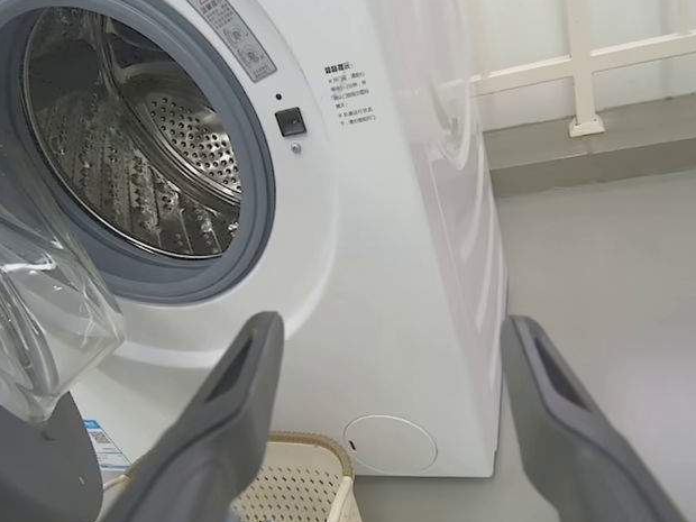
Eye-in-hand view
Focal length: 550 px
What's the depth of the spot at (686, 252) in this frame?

0.835 m

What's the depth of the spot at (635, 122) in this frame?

1.108 m

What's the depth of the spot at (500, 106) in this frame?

1.204 m

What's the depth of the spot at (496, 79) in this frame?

1.125 m

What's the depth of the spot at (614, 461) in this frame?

0.071 m

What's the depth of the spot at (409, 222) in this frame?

0.433 m

